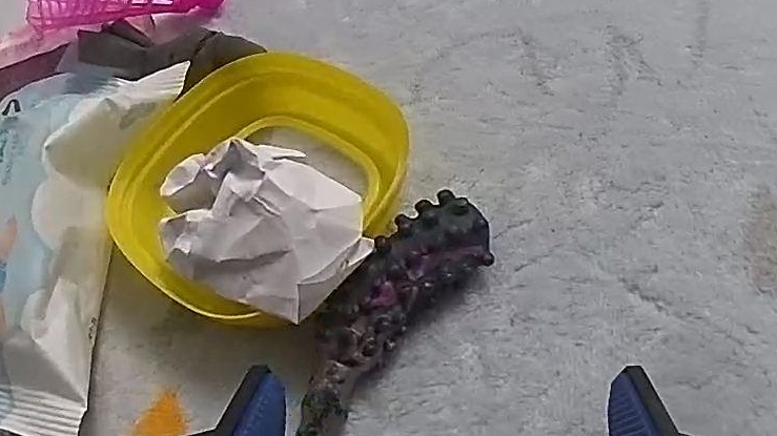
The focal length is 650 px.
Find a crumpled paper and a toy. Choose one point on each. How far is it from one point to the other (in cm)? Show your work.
Crumpled paper: at (260, 227), depth ~ 12.8 cm
Toy: at (391, 295), depth ~ 13.6 cm
Gap in the image plane ~ 3.0 cm
Depth gap = 13.6 - 12.8 = 0.8 cm
Straight-line distance = sqrt(gap in the image plane**2 + depth gap**2) = sqrt(3.0**2 + 0.8**2) = 3.1 cm
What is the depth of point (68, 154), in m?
0.139
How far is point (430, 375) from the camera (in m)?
0.139
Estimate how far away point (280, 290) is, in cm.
12.8
